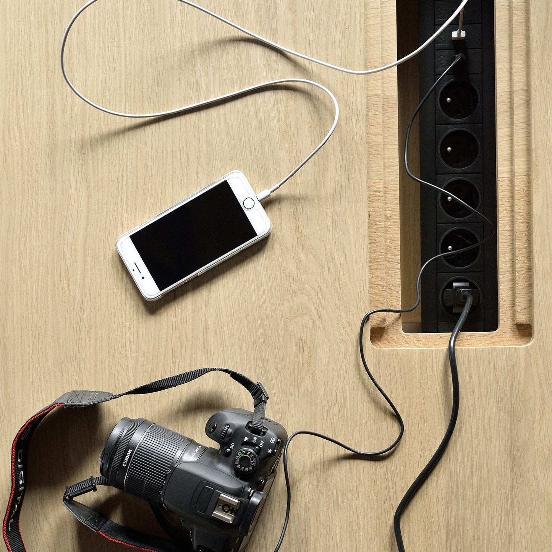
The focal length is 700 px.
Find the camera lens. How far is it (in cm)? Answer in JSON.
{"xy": [144, 456], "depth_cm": 61.4}
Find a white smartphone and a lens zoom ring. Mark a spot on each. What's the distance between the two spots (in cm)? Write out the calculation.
White smartphone: pixel (193, 235), depth ≈ 66.4 cm
Lens zoom ring: pixel (152, 462), depth ≈ 61.3 cm
Offset across the image ≈ 20.4 cm
Depth offset = 66.4 - 61.3 = 5.1 cm
Total distance = √(offset across the image² + depth offset²) = √(20.4² + 5.1²) = 21.0 cm
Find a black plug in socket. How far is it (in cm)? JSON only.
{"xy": [459, 296], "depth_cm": 68.3}
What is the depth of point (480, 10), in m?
0.681
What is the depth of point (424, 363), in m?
0.657
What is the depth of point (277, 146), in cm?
66.7
